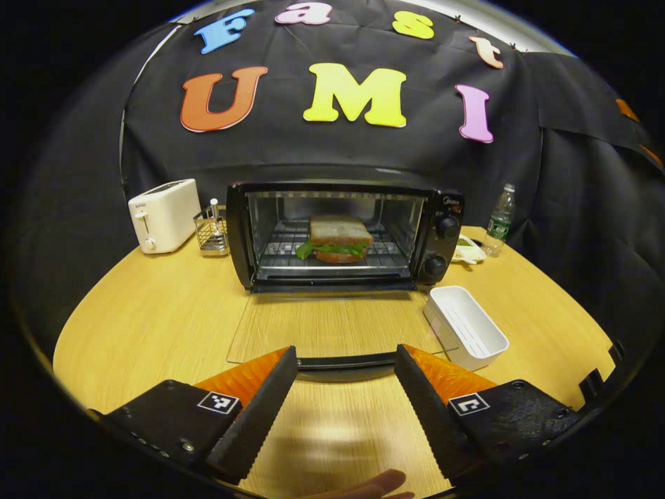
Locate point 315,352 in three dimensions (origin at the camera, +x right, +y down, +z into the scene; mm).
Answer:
(-22, 135, 236)

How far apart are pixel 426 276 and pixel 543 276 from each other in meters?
0.380

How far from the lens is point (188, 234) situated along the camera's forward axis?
0.480m

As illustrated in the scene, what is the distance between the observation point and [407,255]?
0.334 meters

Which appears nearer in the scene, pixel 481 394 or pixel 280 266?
pixel 481 394

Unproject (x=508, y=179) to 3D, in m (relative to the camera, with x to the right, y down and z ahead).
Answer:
(0.692, -0.330, 0.652)

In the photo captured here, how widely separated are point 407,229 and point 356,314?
0.551 feet

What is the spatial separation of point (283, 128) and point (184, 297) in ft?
1.876

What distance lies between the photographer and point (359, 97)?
0.545 m

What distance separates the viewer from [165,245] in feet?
1.323

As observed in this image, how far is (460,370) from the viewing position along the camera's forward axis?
9.2cm

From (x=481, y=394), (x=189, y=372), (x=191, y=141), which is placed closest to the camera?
(x=481, y=394)

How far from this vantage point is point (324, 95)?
1.753 feet

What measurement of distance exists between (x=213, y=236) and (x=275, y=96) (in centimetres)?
50.9

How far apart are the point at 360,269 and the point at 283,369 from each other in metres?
0.233

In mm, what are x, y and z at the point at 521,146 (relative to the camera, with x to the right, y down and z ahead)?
(750, -488, 570)

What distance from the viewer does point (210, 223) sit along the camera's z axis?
0.402 m

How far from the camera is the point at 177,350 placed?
0.672ft

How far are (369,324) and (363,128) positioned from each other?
62.1cm

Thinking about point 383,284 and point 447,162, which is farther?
point 447,162

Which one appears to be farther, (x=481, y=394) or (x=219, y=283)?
(x=219, y=283)

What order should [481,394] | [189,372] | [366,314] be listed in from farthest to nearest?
[366,314], [189,372], [481,394]

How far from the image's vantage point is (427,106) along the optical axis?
558 mm
